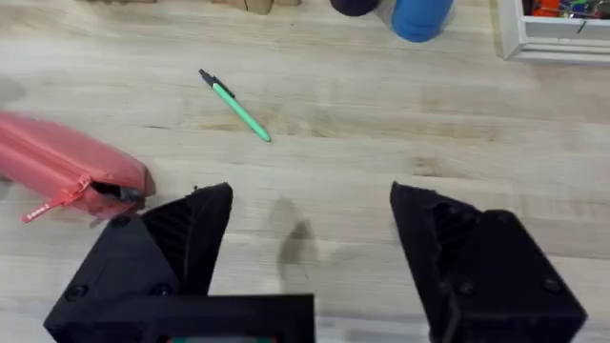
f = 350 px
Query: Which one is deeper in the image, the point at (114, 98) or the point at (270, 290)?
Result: the point at (114, 98)
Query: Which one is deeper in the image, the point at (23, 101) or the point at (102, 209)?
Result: the point at (23, 101)
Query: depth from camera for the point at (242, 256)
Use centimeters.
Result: 43.1cm
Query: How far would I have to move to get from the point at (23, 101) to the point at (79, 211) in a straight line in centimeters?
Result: 19.0cm
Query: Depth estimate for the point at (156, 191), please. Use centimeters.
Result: 45.4cm
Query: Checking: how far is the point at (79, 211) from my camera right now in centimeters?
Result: 44.8cm
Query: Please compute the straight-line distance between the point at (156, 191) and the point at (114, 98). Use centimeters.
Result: 15.4cm
